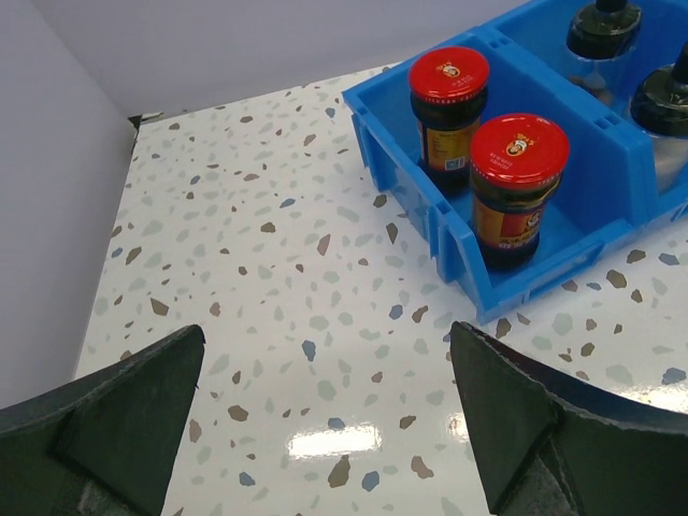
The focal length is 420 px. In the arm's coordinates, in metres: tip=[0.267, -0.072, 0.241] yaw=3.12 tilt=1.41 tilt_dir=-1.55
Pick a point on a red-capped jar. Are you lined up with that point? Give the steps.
Red-capped jar: pixel (519, 151)
Where the gripper would land if lowered straight down: (399, 440)
Gap right in the picture ≈ 0.109 m
Gap up in the picture ≈ 0.158 m
Picture right, in the arm's axes = (cos(yaw), sin(yaw)) = (cos(3.12), sin(3.12)) = (-1.000, 0.022)
Picture up, in the arm's axes = (-sin(yaw), cos(yaw)) = (-0.022, -1.000)
Move = gap right * picture right + gap up * picture up = 0.109 * (-1.000, 0.022) + 0.158 * (-0.022, -1.000) = (-0.112, -0.156) m
New position = tip + move = (0.267, -0.072) + (-0.112, -0.156) = (0.155, -0.228) m
Distance to move = sqrt((-0.112)^2 + (-0.156)^2) = 0.192 m
Lined up (within 0.02 m)? 0.192 >= 0.02, so no
